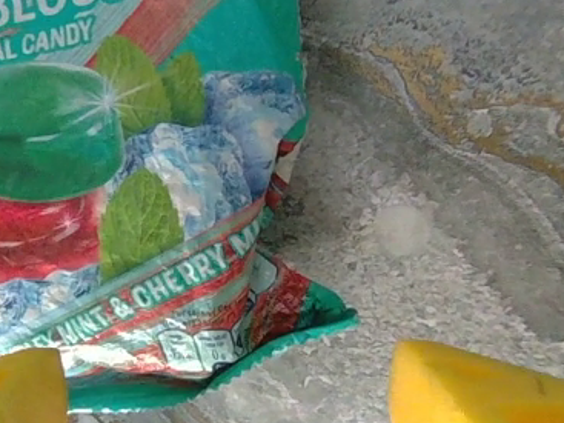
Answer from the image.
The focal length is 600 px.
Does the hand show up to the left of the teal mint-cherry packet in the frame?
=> No
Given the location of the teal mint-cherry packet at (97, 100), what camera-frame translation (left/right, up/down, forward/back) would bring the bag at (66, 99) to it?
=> 0.007 m to the right, 0.001 m down, 0.004 m back
